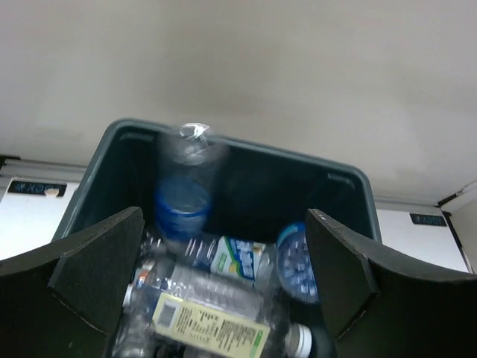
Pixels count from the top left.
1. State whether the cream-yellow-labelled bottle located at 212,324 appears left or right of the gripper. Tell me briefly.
left
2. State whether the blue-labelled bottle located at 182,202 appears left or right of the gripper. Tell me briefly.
left
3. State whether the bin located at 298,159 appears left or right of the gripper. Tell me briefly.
right
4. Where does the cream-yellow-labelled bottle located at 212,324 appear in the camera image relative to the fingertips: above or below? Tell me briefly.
The cream-yellow-labelled bottle located at 212,324 appears below the fingertips in the camera image.
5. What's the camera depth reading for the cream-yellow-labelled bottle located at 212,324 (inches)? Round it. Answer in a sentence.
The depth is 14 inches.
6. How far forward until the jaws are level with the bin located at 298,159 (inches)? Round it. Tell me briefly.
Roughly 6 inches.
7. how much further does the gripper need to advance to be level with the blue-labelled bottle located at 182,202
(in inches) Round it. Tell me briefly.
Something like 6 inches.
